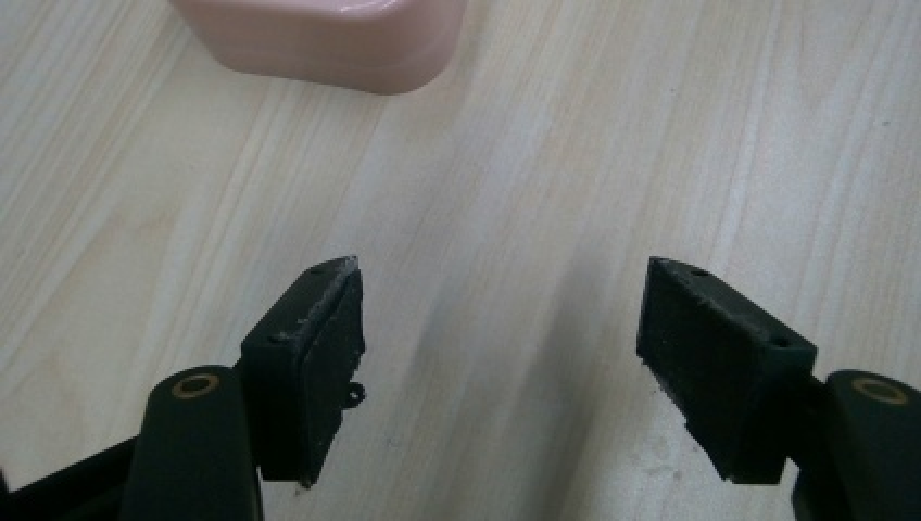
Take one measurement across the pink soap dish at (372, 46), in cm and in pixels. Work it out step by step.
Actual size ≈ 7.6 cm
Edge pixels: (207, 46), (455, 46)
Size in pixels = 455 − 207 = 248 px
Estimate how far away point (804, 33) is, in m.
0.14
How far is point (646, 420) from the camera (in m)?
0.12
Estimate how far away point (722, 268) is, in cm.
12.9
